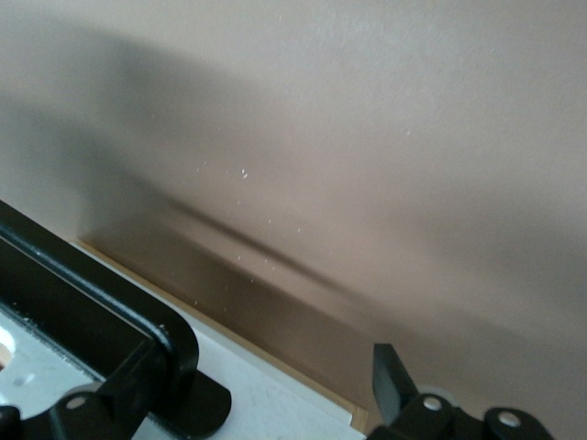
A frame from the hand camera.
Input: Distance of the spot at (208, 346) from the lens?
a: 16.6cm
b: 28.6cm
Output: b
Input: Estimate the real-world distance between the spot at (267, 25) and the spot at (165, 312).
a: 35.4cm
b: 20.1cm
Output: b
Input: From this vantage point, how far off is the spot at (350, 400)?
a: 7.5cm
b: 28.7cm
c: 11.7cm
d: 18.4cm
Output: b
Input: Please compute the straight-line distance between the spot at (208, 346) and the spot at (204, 331).
a: 2.1cm
b: 4.4cm
Output: a
Input: Please identify which of the spot at (20, 71) and the spot at (165, 312) is nearest the camera.
a: the spot at (20, 71)
b: the spot at (165, 312)
Output: b
